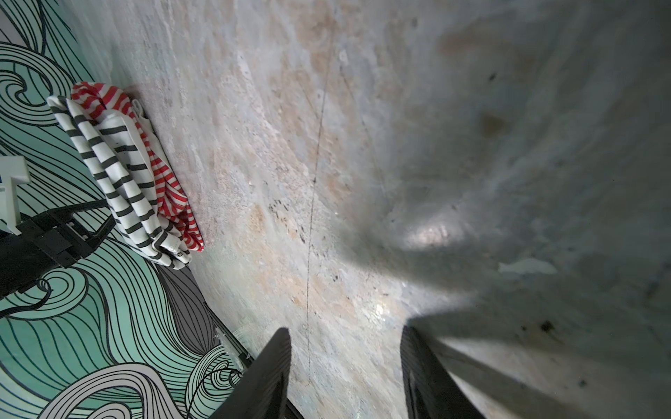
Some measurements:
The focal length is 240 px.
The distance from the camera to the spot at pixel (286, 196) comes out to 11.9 cm.
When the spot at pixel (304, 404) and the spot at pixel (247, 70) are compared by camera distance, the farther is the spot at pixel (304, 404).
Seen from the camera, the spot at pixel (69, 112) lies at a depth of 20.6 cm.
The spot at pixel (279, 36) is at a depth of 8.0 cm.
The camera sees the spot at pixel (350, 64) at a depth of 6.7 cm.
